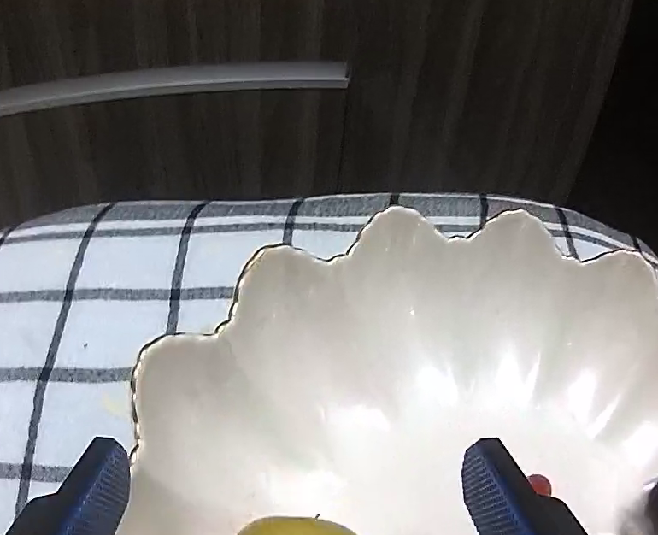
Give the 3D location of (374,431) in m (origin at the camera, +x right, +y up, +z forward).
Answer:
(0.020, -0.070, 0.217)

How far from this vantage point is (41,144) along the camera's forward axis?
0.637 meters

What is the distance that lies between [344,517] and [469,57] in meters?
0.658

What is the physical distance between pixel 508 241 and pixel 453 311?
0.139ft

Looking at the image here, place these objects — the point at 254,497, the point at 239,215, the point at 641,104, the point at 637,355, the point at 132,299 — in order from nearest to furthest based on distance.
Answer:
the point at 254,497
the point at 637,355
the point at 132,299
the point at 239,215
the point at 641,104

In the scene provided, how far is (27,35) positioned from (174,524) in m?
0.634

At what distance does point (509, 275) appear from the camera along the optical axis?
0.774ft

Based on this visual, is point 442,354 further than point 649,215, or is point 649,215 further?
point 649,215

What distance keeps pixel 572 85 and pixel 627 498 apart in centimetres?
70.6

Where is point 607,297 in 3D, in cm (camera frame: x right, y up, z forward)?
(13.4, -1.2, 22.6)

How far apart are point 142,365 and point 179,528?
56 mm

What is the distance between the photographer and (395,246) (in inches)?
8.97

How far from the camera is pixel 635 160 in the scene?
0.660 m

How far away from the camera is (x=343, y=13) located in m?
0.611

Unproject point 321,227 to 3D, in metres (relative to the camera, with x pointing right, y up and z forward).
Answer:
(-0.004, 0.024, 0.320)

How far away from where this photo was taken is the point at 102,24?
55.5 centimetres

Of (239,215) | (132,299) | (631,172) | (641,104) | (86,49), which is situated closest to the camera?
(132,299)

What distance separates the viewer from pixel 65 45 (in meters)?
0.560

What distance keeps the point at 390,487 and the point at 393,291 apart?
84mm

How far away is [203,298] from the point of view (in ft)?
0.891

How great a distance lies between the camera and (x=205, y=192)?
754 mm

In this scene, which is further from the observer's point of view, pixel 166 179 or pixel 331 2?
pixel 166 179
